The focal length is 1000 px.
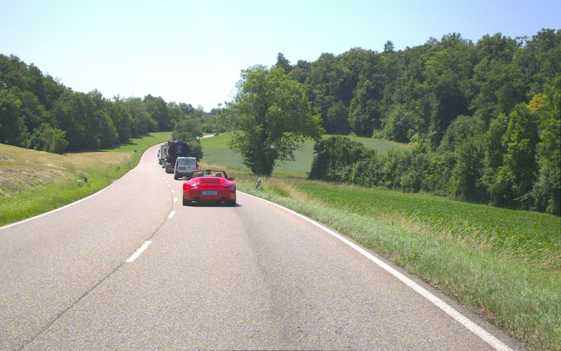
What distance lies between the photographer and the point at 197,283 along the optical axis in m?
12.6

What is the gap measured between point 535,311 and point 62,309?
4.73m

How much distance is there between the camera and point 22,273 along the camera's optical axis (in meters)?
13.6

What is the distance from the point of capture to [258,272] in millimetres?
13791

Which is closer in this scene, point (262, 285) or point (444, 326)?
point (444, 326)

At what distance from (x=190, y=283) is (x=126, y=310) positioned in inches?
93.1

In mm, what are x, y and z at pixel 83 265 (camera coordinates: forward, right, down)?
(14597, -2841, 1355)

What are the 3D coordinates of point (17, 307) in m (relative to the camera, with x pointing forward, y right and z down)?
(10.37, -2.71, 1.39)

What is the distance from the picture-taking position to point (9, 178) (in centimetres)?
4413

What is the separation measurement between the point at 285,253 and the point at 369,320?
7030 millimetres

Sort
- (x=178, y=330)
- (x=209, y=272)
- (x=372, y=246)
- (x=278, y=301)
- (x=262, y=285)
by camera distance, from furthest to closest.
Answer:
1. (x=372, y=246)
2. (x=209, y=272)
3. (x=262, y=285)
4. (x=278, y=301)
5. (x=178, y=330)

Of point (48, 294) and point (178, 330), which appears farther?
point (48, 294)

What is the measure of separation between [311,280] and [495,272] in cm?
242

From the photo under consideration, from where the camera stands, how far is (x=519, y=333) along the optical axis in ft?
29.3

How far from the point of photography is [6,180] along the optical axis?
42683mm

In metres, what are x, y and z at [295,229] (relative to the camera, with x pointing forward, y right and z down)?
(22.66, 0.38, 1.29)

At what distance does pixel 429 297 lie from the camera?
11.4 meters

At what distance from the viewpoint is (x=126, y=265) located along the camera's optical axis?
48.0ft

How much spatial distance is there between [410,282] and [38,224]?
13.9 metres

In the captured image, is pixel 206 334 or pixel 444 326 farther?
pixel 444 326

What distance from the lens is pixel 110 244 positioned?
18.4 metres

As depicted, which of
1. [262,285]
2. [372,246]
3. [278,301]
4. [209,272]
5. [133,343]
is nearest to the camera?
[133,343]

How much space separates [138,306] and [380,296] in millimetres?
2844
